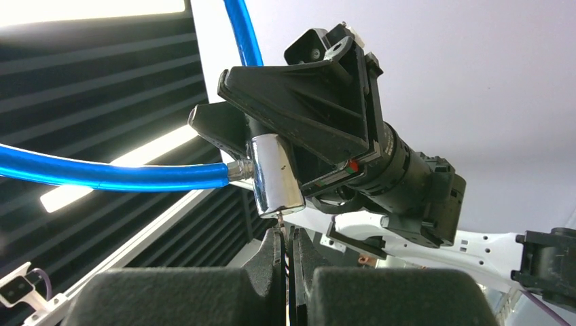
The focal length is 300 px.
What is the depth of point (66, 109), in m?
2.104
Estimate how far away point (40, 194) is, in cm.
212.5
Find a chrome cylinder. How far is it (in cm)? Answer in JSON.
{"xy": [278, 197], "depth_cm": 14.4}
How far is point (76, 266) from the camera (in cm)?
241.5
